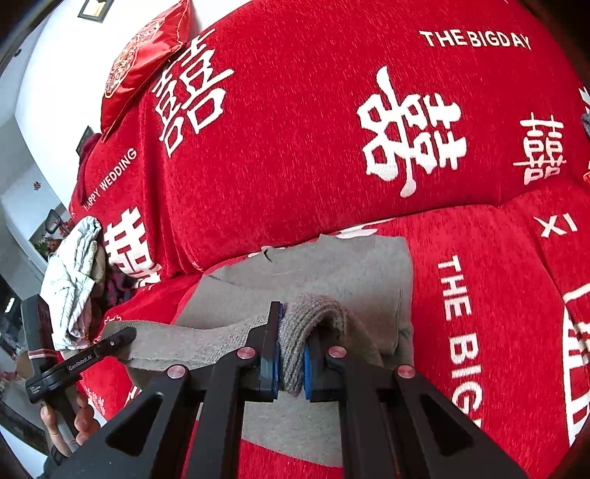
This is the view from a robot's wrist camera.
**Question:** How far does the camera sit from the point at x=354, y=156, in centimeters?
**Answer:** 32.1 centimeters

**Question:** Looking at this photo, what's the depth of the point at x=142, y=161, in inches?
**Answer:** 18.4 inches

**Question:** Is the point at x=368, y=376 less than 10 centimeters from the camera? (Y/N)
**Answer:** Y

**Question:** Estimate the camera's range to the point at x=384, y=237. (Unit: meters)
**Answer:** 0.342 meters

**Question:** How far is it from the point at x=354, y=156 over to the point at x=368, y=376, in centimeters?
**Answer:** 32.8 centimeters

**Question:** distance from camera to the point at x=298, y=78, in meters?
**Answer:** 0.291 meters

